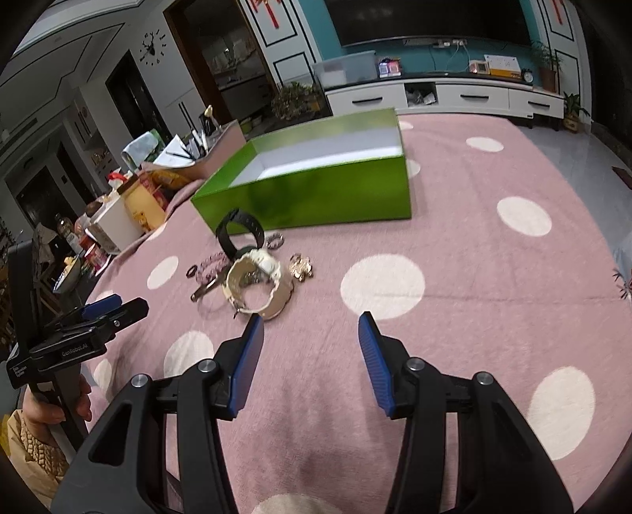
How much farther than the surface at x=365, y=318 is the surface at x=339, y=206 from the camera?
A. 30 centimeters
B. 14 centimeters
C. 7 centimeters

B

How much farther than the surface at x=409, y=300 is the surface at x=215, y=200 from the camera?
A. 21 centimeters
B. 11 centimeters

B

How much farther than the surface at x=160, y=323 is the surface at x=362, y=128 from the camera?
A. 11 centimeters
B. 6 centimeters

A

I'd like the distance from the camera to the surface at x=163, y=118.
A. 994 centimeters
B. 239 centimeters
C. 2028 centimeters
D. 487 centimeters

B

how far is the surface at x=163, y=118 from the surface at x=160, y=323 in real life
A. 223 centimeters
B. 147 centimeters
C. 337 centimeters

C

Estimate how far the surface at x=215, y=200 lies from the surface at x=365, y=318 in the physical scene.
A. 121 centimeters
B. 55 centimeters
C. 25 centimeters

C

